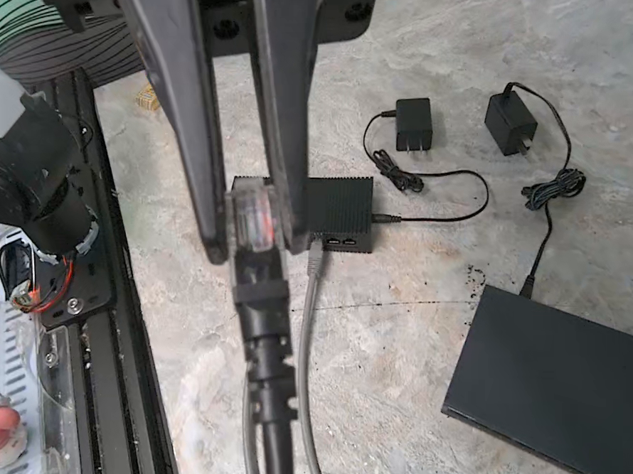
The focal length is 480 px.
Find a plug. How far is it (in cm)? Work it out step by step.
Position in the image: (508, 120)
Edge pixels: (494, 94), (526, 149)
Size in pixels = sqrt((526 - 494)**2 + (149 - 94)**2) = 64 px
Real size ~ 6.0 cm
Depth = focal length * real size / size in pixels = 480 * 6.0 / 64 = 45.0 cm
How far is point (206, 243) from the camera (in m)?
0.094
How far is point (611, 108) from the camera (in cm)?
49.1
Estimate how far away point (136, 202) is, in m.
0.535
